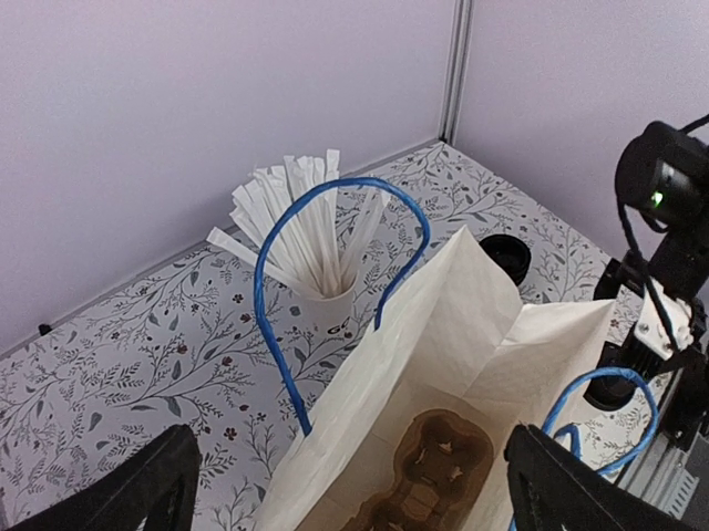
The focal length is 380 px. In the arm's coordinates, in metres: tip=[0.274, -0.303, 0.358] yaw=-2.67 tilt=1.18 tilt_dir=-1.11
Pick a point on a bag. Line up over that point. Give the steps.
Bag: pixel (459, 347)
Going straight down, the gripper lands at: (344, 517)
Error right in the picture ≈ 0.104 m
Error up in the picture ≈ 0.139 m
Picture right, in the arm's axes = (cos(yaw), sin(yaw)) = (cos(-2.67), sin(-2.67)) = (-0.891, -0.454)
Picture up, in the arm's axes = (-sin(yaw), cos(yaw)) = (0.454, -0.891)
Move = error right × picture right + error up × picture up = 0.104 × (-0.891, -0.454) + 0.139 × (0.454, -0.891) = (-0.030, -0.171) m
New position = tip + move = (0.274, -0.303) + (-0.030, -0.171) = (0.244, -0.474) m
Distance to move = √((-0.030)² + (-0.171)²) = 0.174 m
Already lined up (within 0.02 m)? 0.174 ≥ 0.02, so no
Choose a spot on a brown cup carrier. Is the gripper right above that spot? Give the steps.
Brown cup carrier: pixel (444, 453)
Going straight down, the gripper lands at: (344, 517)
Error right in the picture ≈ 0.118 m
Error up in the picture ≈ 0.073 m
Picture right, in the arm's axes = (cos(yaw), sin(yaw)) = (cos(-2.67), sin(-2.67)) = (-0.891, -0.454)
Picture up, in the arm's axes = (-sin(yaw), cos(yaw)) = (0.454, -0.891)
Move = error right × picture right + error up × picture up = 0.118 × (-0.891, -0.454) + 0.073 × (0.454, -0.891) = (-0.072, -0.119) m
New position = tip + move = (0.274, -0.303) + (-0.072, -0.119) = (0.202, -0.422) m
Distance to move = √((-0.072)² + (-0.119)²) = 0.139 m
Lined up (within 0.02 m)? 0.139 ≥ 0.02, so no
